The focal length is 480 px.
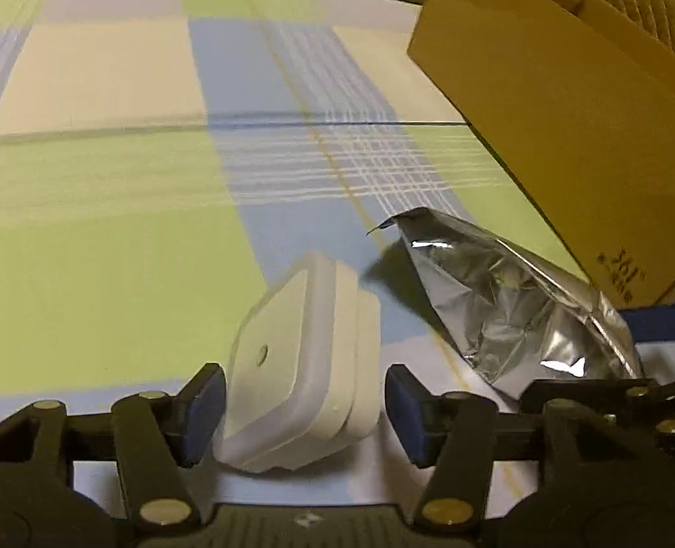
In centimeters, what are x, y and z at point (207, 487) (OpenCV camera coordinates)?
(-4.4, 7.4, 15.1)

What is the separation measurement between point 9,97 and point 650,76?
0.396 meters

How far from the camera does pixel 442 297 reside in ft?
0.651

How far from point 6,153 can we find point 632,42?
55.1cm

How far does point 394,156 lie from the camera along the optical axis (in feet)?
1.029

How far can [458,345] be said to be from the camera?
0.210m

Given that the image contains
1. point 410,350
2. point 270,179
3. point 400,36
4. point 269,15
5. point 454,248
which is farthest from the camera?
point 400,36

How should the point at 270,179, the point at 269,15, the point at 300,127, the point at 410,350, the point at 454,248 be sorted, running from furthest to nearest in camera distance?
the point at 269,15
the point at 300,127
the point at 270,179
the point at 410,350
the point at 454,248

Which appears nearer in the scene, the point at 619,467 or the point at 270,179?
the point at 619,467

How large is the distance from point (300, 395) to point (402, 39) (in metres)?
0.448

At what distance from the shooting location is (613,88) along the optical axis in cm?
23.8

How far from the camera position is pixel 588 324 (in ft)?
0.568

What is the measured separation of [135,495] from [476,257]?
158mm

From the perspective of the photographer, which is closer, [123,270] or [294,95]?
[123,270]

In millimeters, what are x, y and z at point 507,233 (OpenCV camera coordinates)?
(108, -25, 293)

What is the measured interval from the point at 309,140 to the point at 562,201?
17.3 cm

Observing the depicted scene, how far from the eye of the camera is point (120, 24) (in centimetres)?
34.4

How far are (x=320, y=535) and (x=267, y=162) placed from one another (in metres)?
0.241

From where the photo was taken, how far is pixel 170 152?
0.258 metres

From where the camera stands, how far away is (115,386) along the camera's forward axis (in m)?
0.165

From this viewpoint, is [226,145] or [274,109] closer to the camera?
[226,145]

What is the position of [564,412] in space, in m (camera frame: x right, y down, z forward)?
(0.049, 0.030, 0.093)

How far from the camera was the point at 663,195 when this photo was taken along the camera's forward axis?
0.734ft
